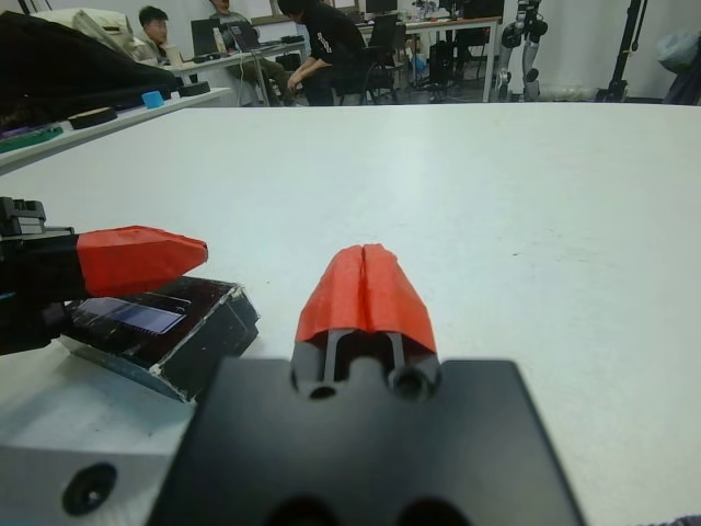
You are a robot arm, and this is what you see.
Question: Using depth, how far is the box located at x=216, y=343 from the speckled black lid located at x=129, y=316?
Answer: about 0.046 m

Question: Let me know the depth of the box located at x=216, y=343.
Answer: about 0.153 m

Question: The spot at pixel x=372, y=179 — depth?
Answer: about 0.350 m

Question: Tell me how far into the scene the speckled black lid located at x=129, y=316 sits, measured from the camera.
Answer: about 0.157 m

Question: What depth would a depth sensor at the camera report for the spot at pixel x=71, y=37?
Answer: about 0.939 m

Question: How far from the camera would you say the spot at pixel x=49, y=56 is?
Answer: about 0.916 m

